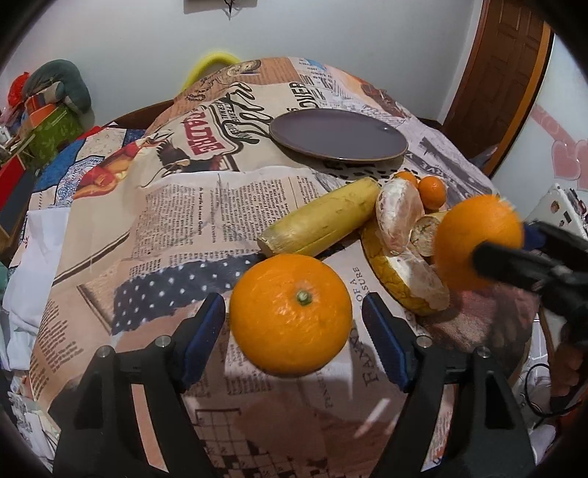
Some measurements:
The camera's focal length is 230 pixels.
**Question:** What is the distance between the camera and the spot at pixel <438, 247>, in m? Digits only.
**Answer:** 0.105

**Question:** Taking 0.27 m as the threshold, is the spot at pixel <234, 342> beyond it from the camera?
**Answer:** no

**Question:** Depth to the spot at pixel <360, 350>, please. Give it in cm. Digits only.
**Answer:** 12.5

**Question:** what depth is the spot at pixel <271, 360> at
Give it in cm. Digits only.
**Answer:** 9.3

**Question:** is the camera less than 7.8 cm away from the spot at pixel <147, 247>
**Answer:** no

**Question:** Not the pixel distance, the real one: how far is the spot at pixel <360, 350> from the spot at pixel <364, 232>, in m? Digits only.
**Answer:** 0.098

